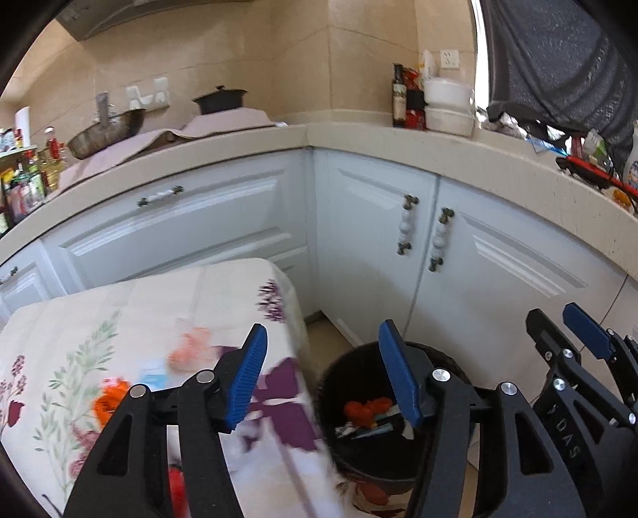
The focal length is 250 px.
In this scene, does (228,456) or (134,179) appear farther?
(134,179)

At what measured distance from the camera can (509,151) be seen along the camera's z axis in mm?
553

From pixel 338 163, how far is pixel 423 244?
290 mm

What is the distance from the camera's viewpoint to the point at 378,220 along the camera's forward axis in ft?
1.67

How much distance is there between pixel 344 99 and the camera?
2.131ft

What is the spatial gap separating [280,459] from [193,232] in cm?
56.6

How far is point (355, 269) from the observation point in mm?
648

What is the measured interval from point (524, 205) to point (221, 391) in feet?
1.11

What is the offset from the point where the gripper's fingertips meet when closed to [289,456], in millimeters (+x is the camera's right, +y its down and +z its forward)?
(-23, 100, 5)

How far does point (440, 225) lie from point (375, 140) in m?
0.20

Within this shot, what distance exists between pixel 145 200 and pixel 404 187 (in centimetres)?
55.1

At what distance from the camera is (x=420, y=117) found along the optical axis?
687 mm

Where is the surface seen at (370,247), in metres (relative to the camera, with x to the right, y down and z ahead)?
(0.112, -0.047, 0.566)

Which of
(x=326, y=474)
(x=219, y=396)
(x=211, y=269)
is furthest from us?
(x=211, y=269)

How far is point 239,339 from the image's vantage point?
230 mm

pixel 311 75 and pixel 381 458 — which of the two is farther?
pixel 311 75

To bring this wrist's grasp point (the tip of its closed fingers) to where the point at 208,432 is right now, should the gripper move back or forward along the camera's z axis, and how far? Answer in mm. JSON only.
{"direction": "back", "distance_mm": 80}

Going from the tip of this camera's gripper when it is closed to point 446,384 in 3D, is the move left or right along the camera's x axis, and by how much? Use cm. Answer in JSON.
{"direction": "right", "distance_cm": 4.2}

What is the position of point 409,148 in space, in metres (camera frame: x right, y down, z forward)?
(0.140, -0.192, 0.342)

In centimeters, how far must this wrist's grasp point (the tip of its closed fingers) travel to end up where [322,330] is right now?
86.4

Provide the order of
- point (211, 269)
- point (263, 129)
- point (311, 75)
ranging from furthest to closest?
1. point (311, 75)
2. point (263, 129)
3. point (211, 269)

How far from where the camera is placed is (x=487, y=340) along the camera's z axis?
346 millimetres

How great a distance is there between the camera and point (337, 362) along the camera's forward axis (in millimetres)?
397

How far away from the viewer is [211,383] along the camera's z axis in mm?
71

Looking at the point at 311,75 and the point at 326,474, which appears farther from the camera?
the point at 311,75

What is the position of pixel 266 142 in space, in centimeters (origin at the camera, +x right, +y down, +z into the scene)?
(-13.8, -30.8, 53.4)

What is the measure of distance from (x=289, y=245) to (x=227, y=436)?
0.64 meters
